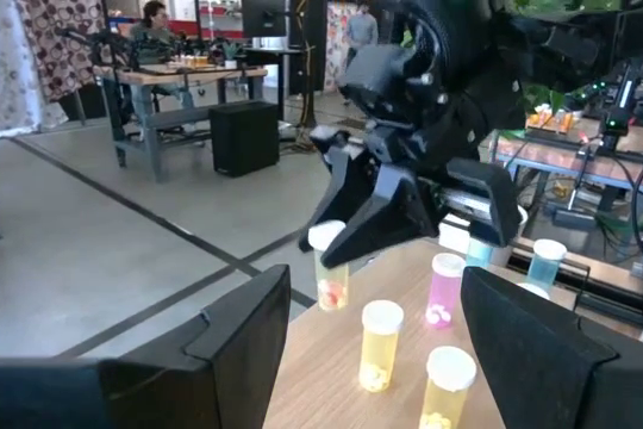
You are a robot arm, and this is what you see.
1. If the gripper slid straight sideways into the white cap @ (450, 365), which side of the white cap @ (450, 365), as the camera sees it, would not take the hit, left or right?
right
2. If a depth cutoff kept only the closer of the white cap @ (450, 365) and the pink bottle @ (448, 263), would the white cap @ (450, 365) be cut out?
no
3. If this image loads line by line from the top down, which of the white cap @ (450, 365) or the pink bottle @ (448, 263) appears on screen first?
the pink bottle
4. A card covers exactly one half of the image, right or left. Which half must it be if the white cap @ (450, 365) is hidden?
right
